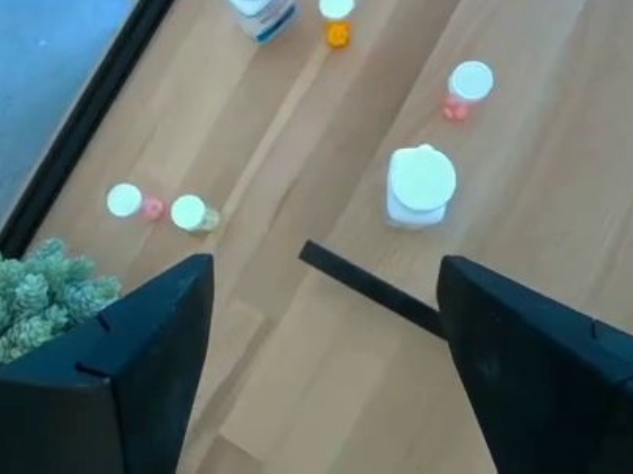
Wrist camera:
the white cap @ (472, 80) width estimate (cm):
2.9
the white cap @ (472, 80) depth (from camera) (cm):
33.8
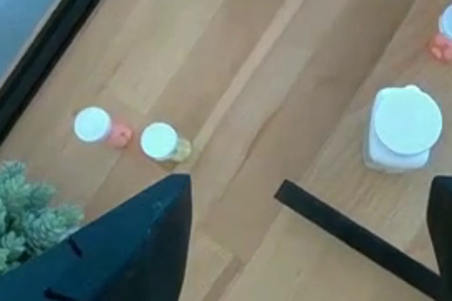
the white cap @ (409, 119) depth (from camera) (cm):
31.3
